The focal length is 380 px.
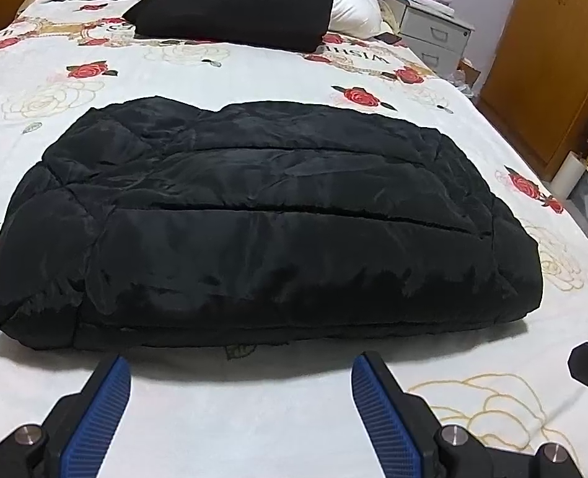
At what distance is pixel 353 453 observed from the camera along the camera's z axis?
8.52 inches

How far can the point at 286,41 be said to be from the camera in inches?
36.77

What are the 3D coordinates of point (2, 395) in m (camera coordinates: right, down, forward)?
(-0.185, 0.102, 0.178)

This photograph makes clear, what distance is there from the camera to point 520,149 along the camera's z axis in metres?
1.939

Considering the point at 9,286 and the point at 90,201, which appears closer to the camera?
the point at 9,286

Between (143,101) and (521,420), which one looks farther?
(143,101)

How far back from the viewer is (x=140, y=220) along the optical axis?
0.729 ft

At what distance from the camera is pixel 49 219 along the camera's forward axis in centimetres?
21.7

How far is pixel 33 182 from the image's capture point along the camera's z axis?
0.250 metres

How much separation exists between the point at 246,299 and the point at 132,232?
0.265 feet

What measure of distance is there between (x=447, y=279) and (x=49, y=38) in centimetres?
109.8

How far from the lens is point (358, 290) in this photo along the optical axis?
0.245m

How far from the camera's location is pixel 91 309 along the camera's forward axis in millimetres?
198

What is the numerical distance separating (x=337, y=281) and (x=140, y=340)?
0.129 m

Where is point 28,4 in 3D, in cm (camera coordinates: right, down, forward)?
(-95.1, -91.9, 97.3)

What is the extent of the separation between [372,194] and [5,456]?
266 mm

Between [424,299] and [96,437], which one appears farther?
[424,299]

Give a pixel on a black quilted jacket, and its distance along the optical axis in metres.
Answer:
(263, 227), 0.238 metres
